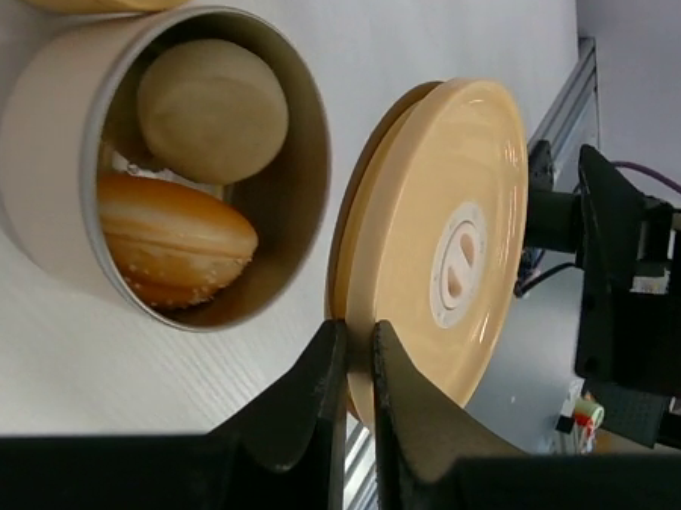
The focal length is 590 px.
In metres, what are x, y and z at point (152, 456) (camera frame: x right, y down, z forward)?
(-0.011, 0.012, 0.034)

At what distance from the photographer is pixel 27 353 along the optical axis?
22.9 centimetres

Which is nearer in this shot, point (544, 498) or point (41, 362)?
point (544, 498)

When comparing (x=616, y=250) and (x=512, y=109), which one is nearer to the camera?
(x=512, y=109)

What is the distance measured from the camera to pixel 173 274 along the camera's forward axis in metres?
0.210

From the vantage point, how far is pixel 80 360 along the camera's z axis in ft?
0.815

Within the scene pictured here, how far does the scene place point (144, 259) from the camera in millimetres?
200

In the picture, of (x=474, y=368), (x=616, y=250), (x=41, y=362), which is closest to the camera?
(x=474, y=368)

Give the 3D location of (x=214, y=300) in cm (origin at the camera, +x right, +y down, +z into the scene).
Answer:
(-5.1, 1.8, 24.0)

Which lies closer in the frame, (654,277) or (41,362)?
(41,362)

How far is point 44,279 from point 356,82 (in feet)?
0.720

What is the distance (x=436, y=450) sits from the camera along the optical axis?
7.3 cm

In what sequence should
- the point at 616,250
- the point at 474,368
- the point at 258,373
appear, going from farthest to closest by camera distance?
1. the point at 258,373
2. the point at 616,250
3. the point at 474,368

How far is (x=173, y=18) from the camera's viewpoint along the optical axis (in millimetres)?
186

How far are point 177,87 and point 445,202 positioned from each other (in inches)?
4.34

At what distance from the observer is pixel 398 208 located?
14.1cm

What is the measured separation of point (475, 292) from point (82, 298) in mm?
158

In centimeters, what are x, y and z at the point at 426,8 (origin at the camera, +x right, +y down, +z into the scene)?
(6.1, -17.6, 41.9)

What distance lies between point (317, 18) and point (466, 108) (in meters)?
0.194

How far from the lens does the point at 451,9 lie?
449 mm

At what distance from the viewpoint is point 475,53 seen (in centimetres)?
49.6

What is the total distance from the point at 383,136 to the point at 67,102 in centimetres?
9.8

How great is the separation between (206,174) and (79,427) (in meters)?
0.121
